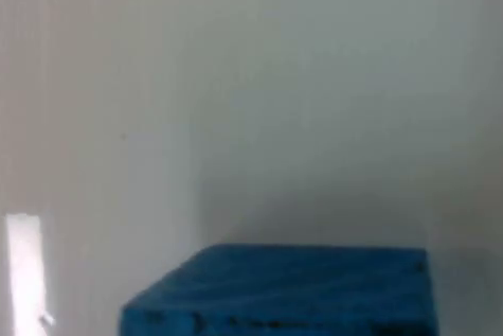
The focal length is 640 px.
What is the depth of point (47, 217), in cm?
16.6
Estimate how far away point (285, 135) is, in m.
0.15
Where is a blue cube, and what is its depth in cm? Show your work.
Pixel: (290, 329)
Edges: (120, 328), (435, 328)
Span in pixels = 435 − 120 = 315 px
True span ≈ 5.2 cm
Distance = focal length × true span / span in pixels = 640 × 5.2 / 315 = 10.6 cm
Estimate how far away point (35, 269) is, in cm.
16.7
